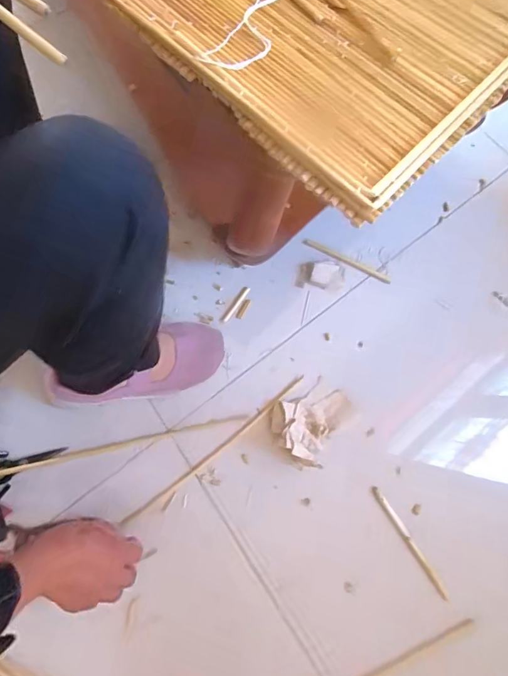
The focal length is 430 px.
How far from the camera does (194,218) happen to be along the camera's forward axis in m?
0.699

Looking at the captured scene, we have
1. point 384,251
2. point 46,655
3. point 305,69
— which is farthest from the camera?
point 384,251

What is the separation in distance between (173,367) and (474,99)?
1.587 feet

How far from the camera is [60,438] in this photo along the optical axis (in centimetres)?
64.6

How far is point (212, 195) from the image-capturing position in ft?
2.235

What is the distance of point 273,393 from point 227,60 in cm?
47.4

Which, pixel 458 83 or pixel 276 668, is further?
pixel 276 668

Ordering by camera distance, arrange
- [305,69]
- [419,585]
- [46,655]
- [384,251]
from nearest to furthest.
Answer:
[305,69] < [46,655] < [419,585] < [384,251]

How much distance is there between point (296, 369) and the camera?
0.693 metres

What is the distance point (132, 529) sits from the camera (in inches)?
24.99

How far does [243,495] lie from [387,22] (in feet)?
2.001

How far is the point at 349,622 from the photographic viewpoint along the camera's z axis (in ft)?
2.195

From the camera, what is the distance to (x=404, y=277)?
765 mm

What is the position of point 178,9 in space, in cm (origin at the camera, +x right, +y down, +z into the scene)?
(-6.9, -30.1, 32.8)

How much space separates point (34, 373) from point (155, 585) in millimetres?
310

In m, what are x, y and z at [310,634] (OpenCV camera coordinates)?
(0.062, 0.351, 0.663)

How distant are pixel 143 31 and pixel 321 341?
510 mm

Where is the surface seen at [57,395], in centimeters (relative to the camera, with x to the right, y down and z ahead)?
(-26.6, 6.7, 59.0)

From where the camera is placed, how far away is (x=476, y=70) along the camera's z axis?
1.171 feet

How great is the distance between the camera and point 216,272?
708 mm

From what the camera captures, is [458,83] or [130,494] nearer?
[458,83]

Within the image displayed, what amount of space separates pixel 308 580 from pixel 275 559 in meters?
0.048
